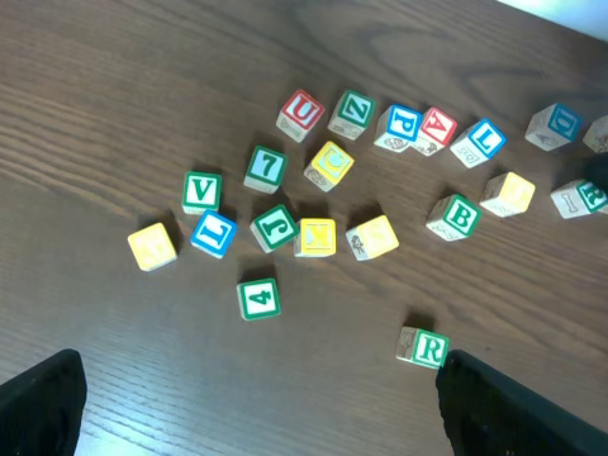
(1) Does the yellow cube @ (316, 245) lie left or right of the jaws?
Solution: right
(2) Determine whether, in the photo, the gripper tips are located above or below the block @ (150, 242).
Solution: below
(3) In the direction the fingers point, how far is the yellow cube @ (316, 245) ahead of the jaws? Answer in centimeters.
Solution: around 24 centimeters
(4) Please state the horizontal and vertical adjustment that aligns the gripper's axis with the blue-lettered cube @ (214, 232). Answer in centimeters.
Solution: 4 centimeters left, 8 centimeters down
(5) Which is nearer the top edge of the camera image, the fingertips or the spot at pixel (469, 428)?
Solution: the fingertips
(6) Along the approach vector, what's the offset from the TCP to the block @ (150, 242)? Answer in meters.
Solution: around 0.22 meters
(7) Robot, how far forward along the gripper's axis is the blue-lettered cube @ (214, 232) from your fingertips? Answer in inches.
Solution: around 9 inches
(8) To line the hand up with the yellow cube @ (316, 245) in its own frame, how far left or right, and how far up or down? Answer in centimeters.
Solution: 5 centimeters right, 9 centimeters down
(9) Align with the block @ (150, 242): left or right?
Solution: left
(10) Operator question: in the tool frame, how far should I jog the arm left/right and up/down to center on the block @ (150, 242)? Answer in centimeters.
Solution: 9 centimeters left, 8 centimeters down
